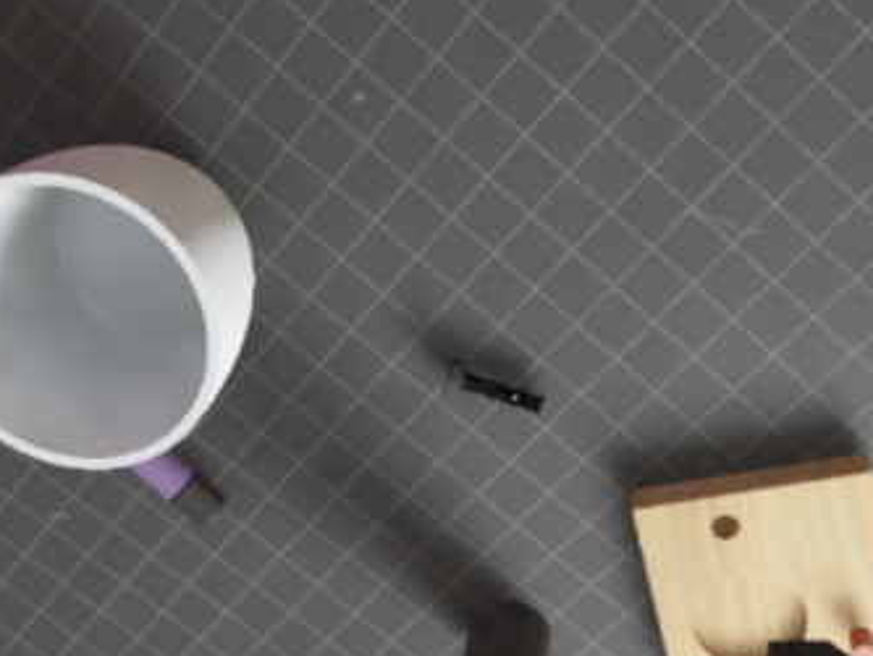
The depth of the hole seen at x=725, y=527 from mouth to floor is 0.5 cm.
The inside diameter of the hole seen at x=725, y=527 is 0.7 cm.
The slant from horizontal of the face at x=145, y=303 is 0°.
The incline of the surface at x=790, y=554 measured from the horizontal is 0°.
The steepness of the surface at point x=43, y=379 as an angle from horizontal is 83°.
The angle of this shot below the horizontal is 66°.
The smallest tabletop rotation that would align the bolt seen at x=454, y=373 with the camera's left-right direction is 15°.
